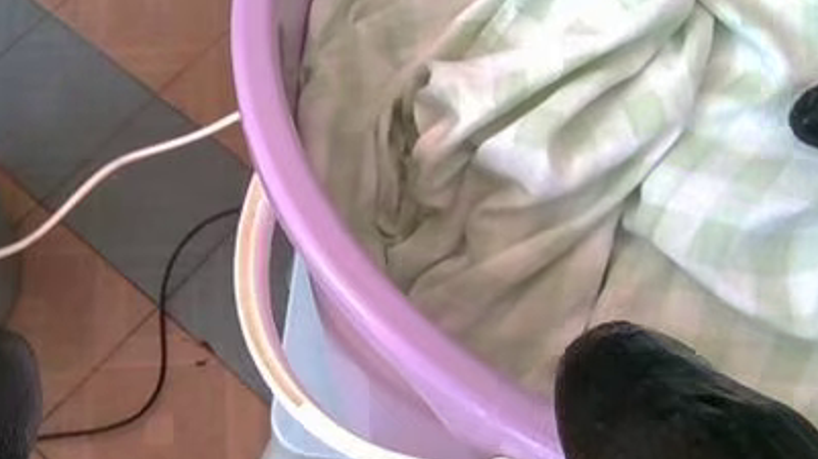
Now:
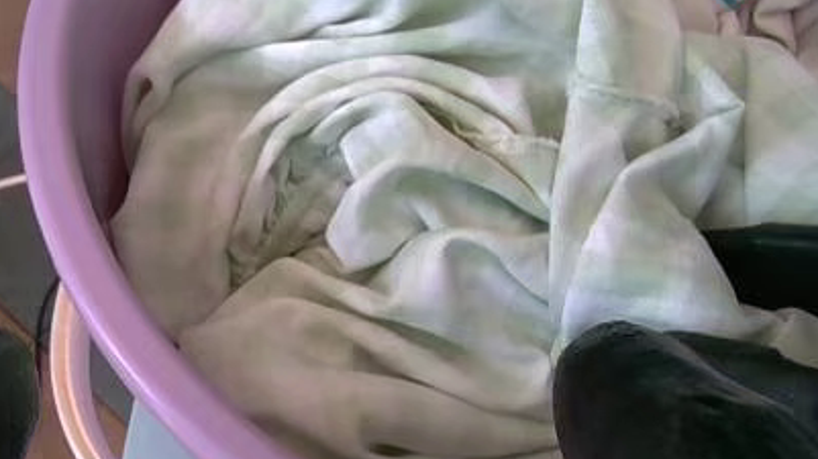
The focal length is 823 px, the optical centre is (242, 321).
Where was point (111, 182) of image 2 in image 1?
hidden
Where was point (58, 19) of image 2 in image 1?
out of view
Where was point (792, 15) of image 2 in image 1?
out of view
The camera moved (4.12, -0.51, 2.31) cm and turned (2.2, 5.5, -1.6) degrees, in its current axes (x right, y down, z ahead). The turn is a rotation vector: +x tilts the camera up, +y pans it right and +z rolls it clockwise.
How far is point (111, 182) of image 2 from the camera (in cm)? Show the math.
Match in image 1: hidden, so can't triangulate
Depth by eye: about 30.3 cm
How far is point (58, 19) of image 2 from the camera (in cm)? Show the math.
Match in image 1: out of view, so can't triangulate
Depth by eye: about 26.5 cm
